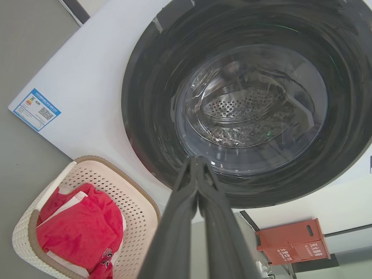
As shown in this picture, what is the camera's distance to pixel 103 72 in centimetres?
38.2

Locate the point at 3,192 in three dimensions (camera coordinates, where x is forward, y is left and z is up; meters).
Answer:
(0.406, 0.382, -0.112)

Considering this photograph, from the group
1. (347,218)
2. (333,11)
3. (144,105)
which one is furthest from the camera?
(347,218)

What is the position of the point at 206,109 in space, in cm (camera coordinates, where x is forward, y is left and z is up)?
(42.2, -4.5, 6.7)

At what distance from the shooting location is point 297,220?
1626 mm

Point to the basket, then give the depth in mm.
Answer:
[122, 194], 542 mm

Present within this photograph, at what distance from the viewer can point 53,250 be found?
0.375m

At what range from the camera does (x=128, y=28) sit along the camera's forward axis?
1.097 ft

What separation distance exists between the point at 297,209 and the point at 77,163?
5.664 feet

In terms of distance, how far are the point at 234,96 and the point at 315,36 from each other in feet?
0.545

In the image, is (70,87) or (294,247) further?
(294,247)

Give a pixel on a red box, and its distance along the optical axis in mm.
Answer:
(293, 244), 1555 mm

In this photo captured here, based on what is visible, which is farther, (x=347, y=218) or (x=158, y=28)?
(x=347, y=218)

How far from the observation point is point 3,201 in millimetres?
400

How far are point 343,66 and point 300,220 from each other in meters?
1.766

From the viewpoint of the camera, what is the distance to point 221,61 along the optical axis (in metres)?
0.347

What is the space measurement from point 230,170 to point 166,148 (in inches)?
7.04

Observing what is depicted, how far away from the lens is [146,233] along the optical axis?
1.760 ft

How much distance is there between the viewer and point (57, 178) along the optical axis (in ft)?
1.222
